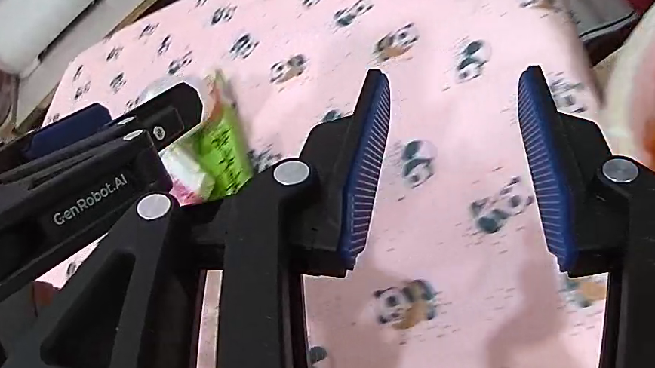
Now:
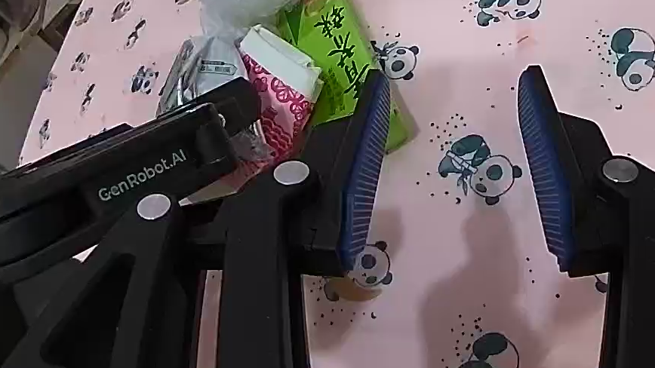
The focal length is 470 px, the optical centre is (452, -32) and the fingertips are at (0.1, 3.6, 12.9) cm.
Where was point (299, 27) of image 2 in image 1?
[202, 144]
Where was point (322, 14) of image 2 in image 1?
[215, 136]
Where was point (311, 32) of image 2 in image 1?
[208, 148]
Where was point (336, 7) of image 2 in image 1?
[223, 131]
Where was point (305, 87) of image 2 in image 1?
[196, 186]
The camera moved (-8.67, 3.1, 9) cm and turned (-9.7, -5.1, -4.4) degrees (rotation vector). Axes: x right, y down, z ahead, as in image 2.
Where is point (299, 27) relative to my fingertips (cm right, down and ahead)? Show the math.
In image 1: (202, 144)
Lens distortion: too large to triangulate
Estimated depth ≈ 25.0 cm
Right of the camera ≈ -8.5 cm
Down from the camera ≈ 3.3 cm
Offset = (right, down, depth) − fingertips = (-8.5, 3.3, 25.0) − (0.1, 3.6, 12.9) = (-8.6, -0.3, 12.1) cm
Would the fingertips close on that exact spot? no
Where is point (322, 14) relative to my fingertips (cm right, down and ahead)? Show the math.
In image 1: (215, 136)
Lens distortion: too large to triangulate
Estimated depth ≈ 25.0 cm
Right of the camera ≈ -7.1 cm
Down from the camera ≈ 2.5 cm
Offset = (right, down, depth) − fingertips = (-7.1, 2.5, 25.0) − (0.1, 3.6, 12.9) = (-7.2, -1.1, 12.1) cm
Would the fingertips close on that exact spot? no
